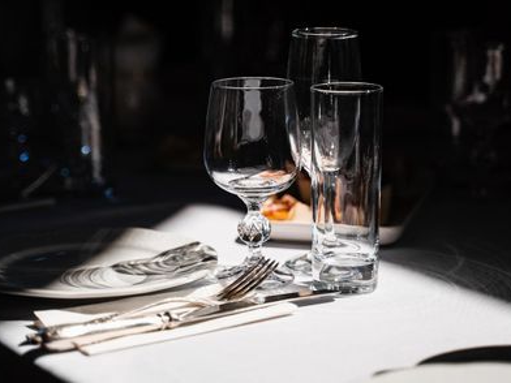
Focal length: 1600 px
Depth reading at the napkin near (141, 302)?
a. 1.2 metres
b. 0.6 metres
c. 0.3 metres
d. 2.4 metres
a. 1.2 metres
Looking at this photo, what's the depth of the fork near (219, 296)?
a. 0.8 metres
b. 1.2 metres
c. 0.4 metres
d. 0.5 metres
b. 1.2 metres
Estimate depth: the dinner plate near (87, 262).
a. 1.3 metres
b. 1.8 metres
a. 1.3 metres
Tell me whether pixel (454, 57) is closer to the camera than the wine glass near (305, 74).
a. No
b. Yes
a. No
